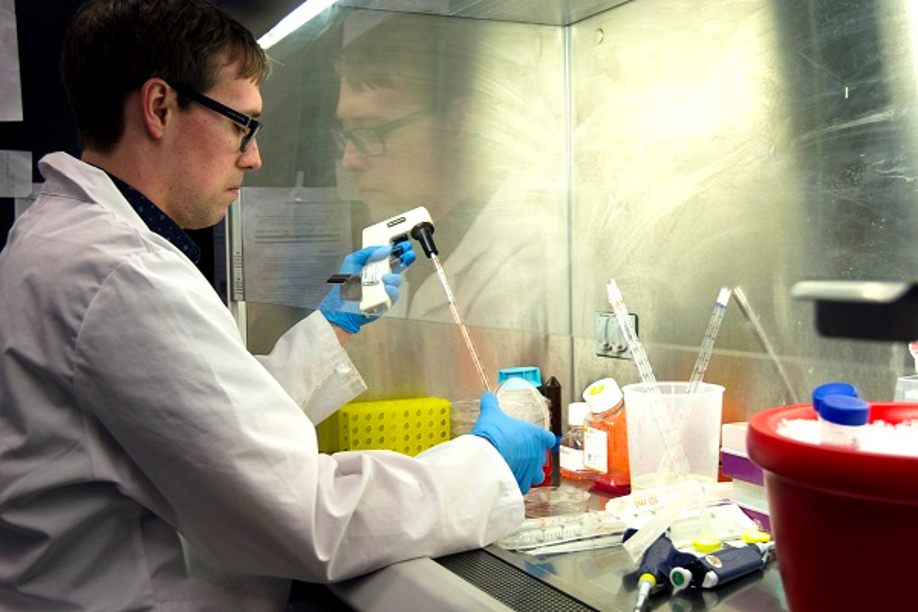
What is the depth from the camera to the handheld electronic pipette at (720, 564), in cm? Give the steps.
Edges: (668, 572), (770, 559)
Real size across the line of sight ~ 13.0 cm
Size in pixels = sqrt((770 - 668)**2 + (572 - 559)**2) = 103 px
Focal length ~ 910 px
Depth = focal length * real size / size in pixels = 910 * 13.0 / 103 = 114.9 cm
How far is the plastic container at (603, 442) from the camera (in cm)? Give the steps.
Edges: (602, 378), (608, 491)
Real size across the line of sight ~ 21.7 cm
Size in pixels = sqrt((608 - 602)**2 + (491 - 378)**2) = 113 px
Depth = focal length * real size / size in pixels = 910 * 21.7 / 113 = 174.8 cm
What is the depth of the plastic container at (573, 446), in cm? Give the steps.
Edges: (572, 402), (575, 481)
Real size across the line of sight ~ 15.8 cm
Size in pixels = sqrt((575 - 572)**2 + (481 - 402)**2) = 79 px
Depth = focal length * real size / size in pixels = 910 * 15.8 / 79 = 182.0 cm
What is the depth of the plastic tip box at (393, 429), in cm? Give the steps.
Edges: (318, 427), (451, 427)
Real size across the line of sight ~ 27.3 cm
Size in pixels = 451 - 318 = 133 px
Depth = focal length * real size / size in pixels = 910 * 27.3 / 133 = 186.8 cm
